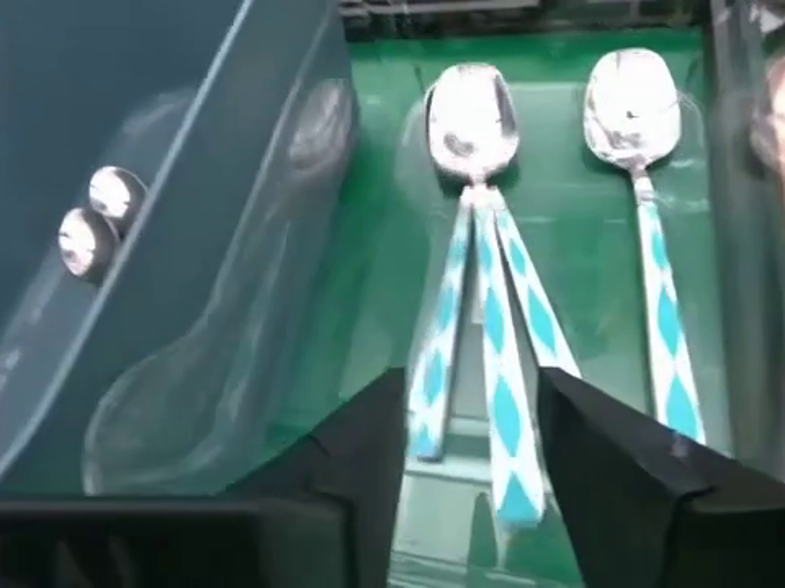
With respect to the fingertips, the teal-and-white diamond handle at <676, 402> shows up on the right side of the frame.
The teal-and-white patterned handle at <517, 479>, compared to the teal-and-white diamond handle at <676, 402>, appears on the left side in the image.
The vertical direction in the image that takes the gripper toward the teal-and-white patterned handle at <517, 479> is down.
